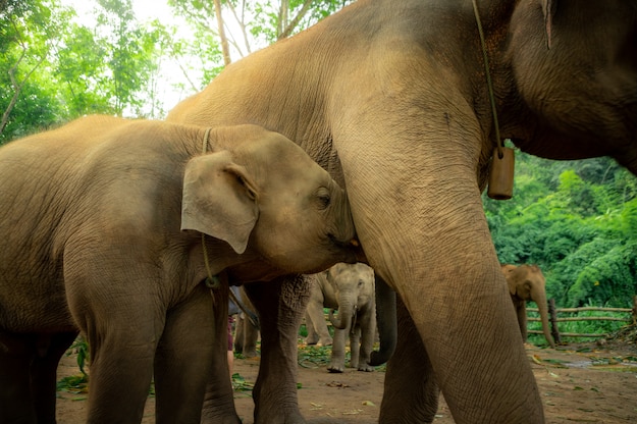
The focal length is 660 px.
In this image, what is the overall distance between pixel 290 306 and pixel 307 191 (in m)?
1.22

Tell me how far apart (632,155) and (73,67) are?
14.9 m

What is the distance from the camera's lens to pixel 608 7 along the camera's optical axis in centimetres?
207

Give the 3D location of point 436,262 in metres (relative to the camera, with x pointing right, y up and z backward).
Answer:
(0.35, -0.15, -1.97)

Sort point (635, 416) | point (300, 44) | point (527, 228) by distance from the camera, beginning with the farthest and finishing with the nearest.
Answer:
point (527, 228), point (635, 416), point (300, 44)

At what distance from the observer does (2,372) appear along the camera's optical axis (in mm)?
2788

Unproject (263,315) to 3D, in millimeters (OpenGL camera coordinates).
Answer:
(-292, -549, -3525)

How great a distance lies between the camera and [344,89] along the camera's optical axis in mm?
2379

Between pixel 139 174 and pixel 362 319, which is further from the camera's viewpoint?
pixel 362 319

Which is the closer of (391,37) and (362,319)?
(391,37)

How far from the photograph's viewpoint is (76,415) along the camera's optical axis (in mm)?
3805

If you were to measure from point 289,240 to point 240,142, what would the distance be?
1.41 feet

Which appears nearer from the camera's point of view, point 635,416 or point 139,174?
point 139,174

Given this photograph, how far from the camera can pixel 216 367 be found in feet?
10.1

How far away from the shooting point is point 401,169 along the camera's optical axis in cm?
208

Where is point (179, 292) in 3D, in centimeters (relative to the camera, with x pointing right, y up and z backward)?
(-50, -29, -242)

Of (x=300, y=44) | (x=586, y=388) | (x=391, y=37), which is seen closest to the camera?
(x=391, y=37)

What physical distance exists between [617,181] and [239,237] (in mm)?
19530

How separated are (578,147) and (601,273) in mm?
13668

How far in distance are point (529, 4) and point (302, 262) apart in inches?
46.8

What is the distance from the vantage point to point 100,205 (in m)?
2.31

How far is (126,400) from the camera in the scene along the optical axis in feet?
7.18

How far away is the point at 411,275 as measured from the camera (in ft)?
6.64
